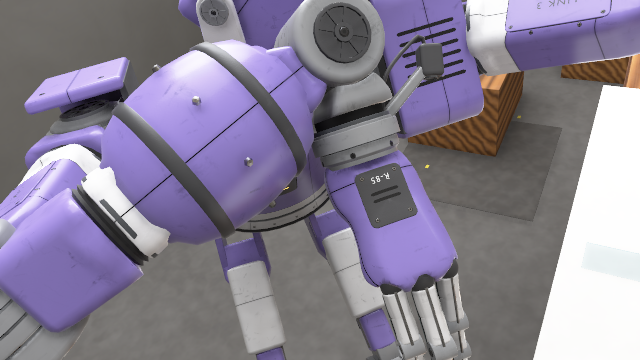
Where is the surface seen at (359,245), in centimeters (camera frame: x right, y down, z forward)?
(2.7, 4.5, 39.0)

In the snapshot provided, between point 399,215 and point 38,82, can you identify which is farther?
point 38,82

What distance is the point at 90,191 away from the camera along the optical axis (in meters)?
0.334

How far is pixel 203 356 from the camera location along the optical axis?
1.659 meters

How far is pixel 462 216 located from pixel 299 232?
1.860ft

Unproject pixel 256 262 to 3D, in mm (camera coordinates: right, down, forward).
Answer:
(-117, 152, 1036)

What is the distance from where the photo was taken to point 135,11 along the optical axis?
2.603 metres

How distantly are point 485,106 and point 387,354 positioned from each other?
122.9 cm

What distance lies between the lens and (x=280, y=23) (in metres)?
0.512

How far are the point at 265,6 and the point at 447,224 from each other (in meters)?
1.514

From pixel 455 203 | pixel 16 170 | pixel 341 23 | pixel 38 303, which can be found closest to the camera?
pixel 38 303

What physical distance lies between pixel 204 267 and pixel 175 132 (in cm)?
166.9

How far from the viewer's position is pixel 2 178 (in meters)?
2.182

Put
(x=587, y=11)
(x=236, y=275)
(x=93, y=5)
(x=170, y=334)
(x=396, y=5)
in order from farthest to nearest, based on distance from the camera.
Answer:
(x=93, y=5), (x=170, y=334), (x=236, y=275), (x=396, y=5), (x=587, y=11)

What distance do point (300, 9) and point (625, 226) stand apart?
65.9 cm

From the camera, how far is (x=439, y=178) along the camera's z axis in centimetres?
208.0

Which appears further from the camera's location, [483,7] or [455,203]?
[455,203]

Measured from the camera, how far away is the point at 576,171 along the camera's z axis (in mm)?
2001

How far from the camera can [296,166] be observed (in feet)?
1.228

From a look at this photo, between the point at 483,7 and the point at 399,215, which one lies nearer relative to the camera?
the point at 399,215

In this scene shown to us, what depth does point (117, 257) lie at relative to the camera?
1.098 ft

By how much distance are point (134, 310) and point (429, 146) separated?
124.6 centimetres

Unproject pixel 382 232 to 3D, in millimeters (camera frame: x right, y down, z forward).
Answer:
(43, 36, 383)
